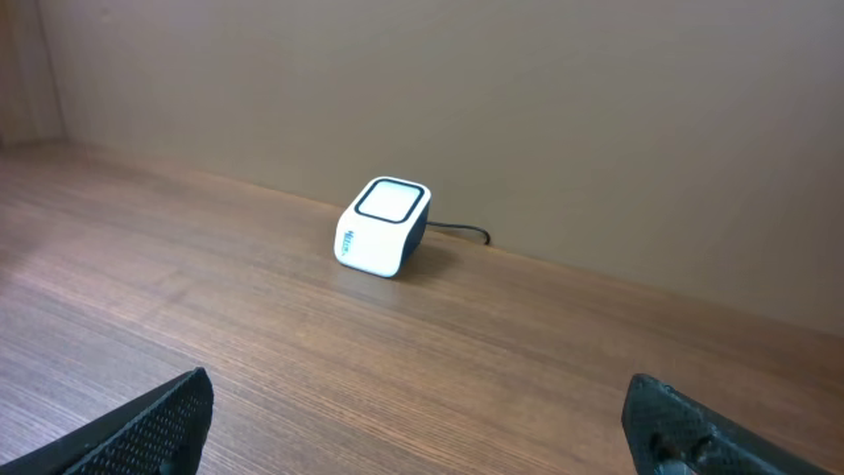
Prompt: What forward distance along the tool axis separates the fingertips from the white barcode scanner? (in centimeters)
Response: 41.0

Prompt: Sideways, where's the white barcode scanner compared to the fingertips? (in centimeters) Use signs: + is right.
Response: -4.2

